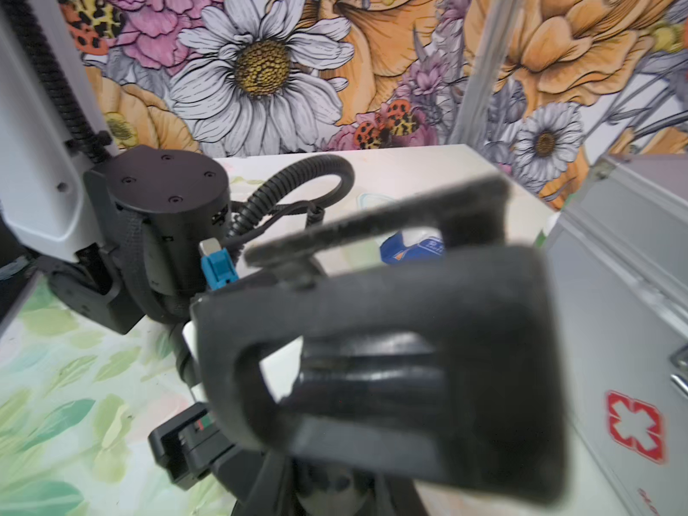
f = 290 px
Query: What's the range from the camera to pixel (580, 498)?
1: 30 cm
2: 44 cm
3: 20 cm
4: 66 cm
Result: 3
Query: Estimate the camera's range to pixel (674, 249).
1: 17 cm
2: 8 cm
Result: 1
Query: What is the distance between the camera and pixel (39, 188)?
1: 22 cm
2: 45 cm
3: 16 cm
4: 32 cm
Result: 3
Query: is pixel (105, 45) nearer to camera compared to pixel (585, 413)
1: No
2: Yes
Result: 1
